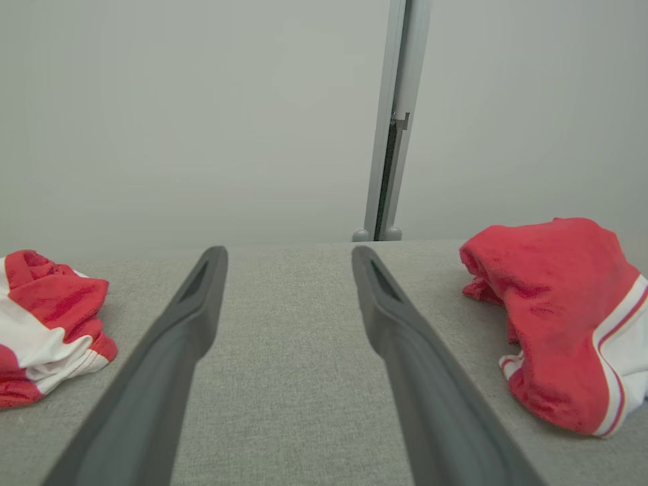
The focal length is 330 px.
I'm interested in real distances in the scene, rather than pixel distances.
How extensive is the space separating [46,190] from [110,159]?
0.166m

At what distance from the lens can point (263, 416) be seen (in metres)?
0.216

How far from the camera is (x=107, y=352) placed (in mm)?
244

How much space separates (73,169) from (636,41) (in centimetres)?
123.7

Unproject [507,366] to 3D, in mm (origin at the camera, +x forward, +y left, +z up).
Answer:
(261, -143, -96)

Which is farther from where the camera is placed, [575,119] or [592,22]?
[575,119]

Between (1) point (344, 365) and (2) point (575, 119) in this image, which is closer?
(1) point (344, 365)

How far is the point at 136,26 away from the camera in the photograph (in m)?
0.586

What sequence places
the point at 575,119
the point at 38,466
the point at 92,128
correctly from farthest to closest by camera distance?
the point at 575,119, the point at 92,128, the point at 38,466

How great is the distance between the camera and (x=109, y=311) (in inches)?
12.01

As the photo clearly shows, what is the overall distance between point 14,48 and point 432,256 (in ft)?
2.695

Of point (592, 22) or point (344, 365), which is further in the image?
point (592, 22)

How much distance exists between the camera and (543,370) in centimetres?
22.9

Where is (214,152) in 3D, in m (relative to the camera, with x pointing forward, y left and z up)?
(0.700, 0.233, 0.192)

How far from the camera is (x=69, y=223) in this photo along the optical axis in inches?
28.11

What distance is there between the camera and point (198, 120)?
0.669 m

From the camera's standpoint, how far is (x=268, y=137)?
0.703 metres

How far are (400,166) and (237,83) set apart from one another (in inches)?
15.61

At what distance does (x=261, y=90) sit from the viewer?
663 millimetres

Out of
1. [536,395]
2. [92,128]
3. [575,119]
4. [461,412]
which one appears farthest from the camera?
[575,119]

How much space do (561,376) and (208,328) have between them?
0.831ft

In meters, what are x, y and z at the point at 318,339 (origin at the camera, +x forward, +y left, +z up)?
(0.288, 0.005, -0.085)
